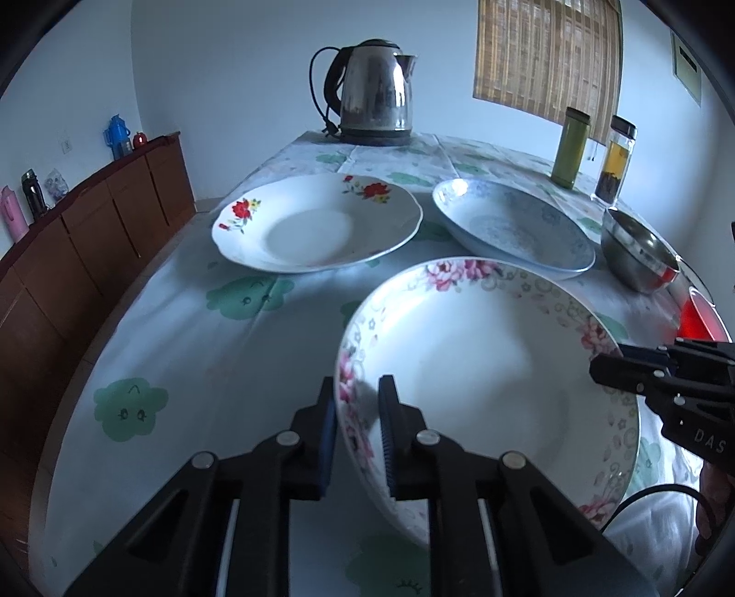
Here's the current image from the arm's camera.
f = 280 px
Prompt: Give the depth of pixel [567, 342] relative to the camera. Give it in meters. Number only.
Response: 0.145

Prompt: The tablecloth at pixel [221, 349] is less than 0.065 m from camera, true? (yes/no)
Not visible? Then just say none.
Response: No

